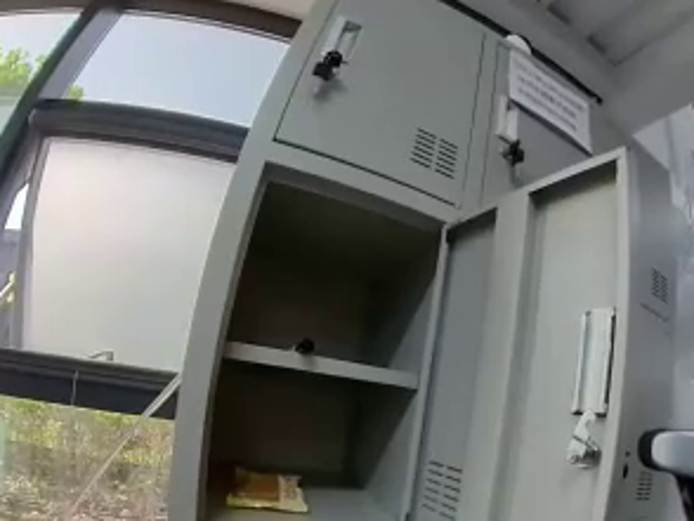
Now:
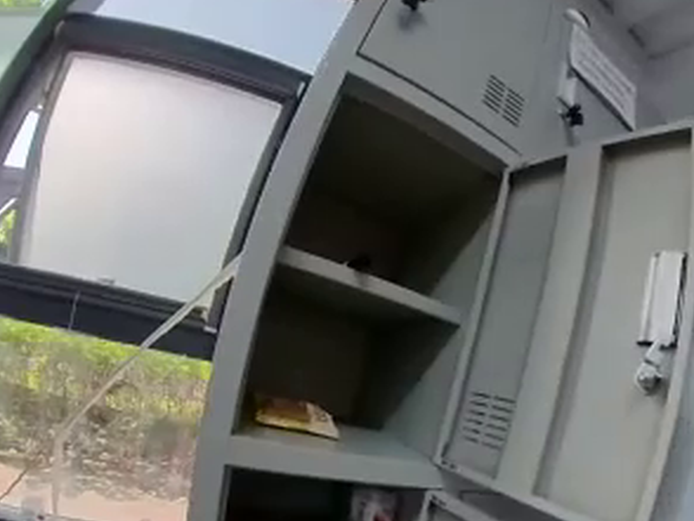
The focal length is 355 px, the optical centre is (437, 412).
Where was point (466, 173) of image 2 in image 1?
[408, 233]
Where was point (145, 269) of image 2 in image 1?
[139, 339]
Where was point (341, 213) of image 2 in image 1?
[307, 278]
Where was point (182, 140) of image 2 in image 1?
[160, 215]
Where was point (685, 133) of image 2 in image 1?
[610, 166]
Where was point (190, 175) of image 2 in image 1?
[170, 249]
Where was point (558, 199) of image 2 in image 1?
[489, 258]
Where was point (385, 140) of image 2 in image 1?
[323, 215]
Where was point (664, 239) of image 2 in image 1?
[594, 293]
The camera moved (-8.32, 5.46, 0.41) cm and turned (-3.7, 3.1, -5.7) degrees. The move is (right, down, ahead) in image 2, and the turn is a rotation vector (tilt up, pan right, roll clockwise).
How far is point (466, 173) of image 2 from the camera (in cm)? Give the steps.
In image 1: (408, 233)
Lens distortion: too large to triangulate
Depth by eye ≈ 46.8 cm
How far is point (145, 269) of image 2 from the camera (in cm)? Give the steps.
In image 1: (139, 339)
Lens distortion: too large to triangulate
Depth by eye ≈ 78.7 cm
